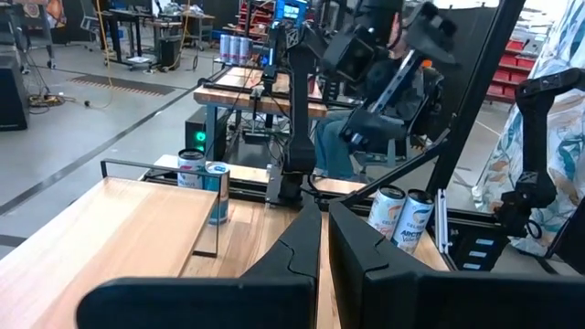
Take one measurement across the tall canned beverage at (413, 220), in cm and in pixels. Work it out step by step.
Physical span ≈ 5.5 cm
Edges: (400, 216), (425, 225)
Span in the image = √((425 − 400)² + (225 − 216)²) = 27 px
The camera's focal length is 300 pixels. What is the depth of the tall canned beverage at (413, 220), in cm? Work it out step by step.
Depth = focal length × physical span / span in the image = 300 × 5.5 / 27 = 61.1 cm
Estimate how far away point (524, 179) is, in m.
0.748
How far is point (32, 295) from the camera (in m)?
0.302
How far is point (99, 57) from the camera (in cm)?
517.3
